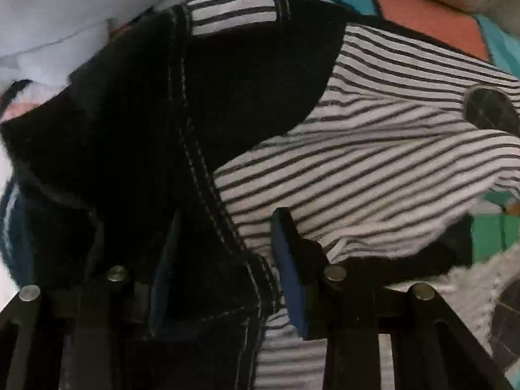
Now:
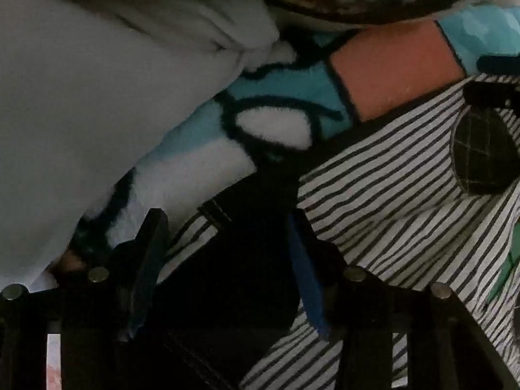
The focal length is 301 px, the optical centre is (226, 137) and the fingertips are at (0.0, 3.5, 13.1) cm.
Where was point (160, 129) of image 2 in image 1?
out of view
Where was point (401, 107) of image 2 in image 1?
[423, 36]
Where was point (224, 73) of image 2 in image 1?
out of view
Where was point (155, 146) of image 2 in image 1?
out of view
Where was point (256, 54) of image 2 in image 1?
out of view
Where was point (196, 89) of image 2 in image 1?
out of view
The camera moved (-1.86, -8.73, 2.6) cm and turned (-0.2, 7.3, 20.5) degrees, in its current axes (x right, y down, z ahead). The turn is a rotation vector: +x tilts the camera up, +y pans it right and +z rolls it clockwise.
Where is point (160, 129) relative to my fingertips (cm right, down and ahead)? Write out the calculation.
In image 1: out of view, so can't triangulate
Depth ≈ 12.0 cm
Right of the camera = (x - centre x) × depth / focal length = (160 - 226) × 12.0 / 301 = -2.6 cm
Down from the camera = (y - centre y) × depth / focal length = (129 - 137) × 12.0 / 301 = -0.3 cm
Offset = (right, down, depth) - fingertips = (-2.6, -0.3, 12.0) - (0.0, 3.5, 13.1) = (-2.6, -3.8, -1.1) cm
Is that point where the fingertips would close? no
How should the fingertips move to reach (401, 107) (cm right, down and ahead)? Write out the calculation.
In image 1: (423, 36)
Lens distortion: too large to triangulate
Depth ≈ 15.9 cm
Right of the camera ≈ 10.6 cm
Down from the camera ≈ -1.8 cm
Offset = (right, down, depth) - fingertips = (10.6, -1.8, 15.9) - (0.0, 3.5, 13.1) = (10.6, -5.3, 2.8) cm
Is that point where the fingertips would close? no
